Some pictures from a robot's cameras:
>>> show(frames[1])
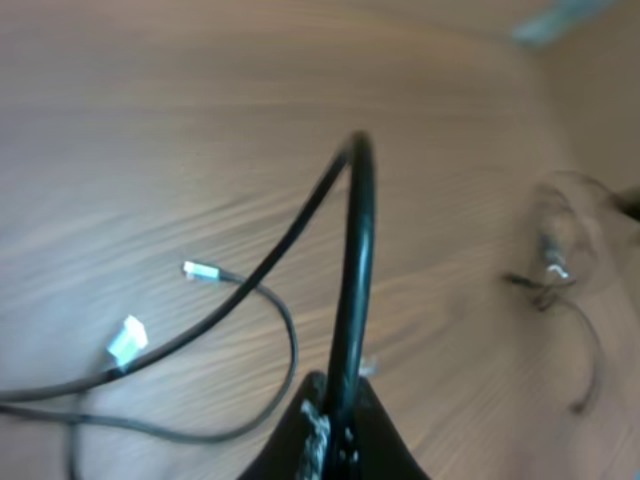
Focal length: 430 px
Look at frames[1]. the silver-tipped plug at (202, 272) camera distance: 36.8cm
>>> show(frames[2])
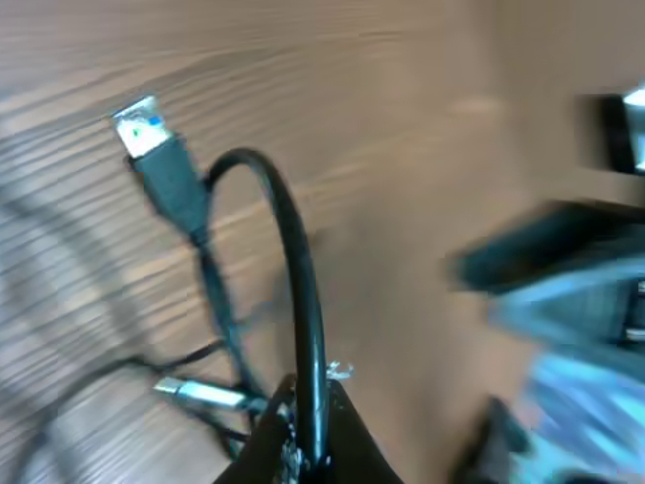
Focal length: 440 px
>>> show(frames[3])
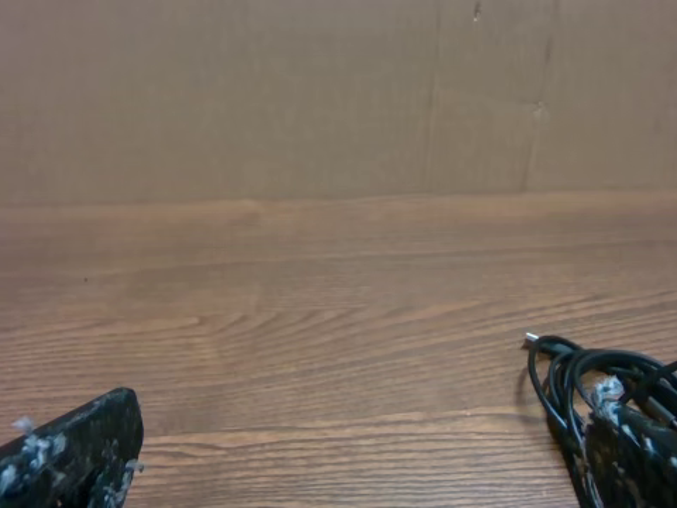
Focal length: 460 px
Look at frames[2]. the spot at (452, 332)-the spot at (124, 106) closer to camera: the spot at (124, 106)
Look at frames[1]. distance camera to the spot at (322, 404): 7.7cm
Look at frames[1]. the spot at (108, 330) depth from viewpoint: 31.9cm
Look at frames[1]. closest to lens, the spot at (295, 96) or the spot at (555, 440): the spot at (295, 96)
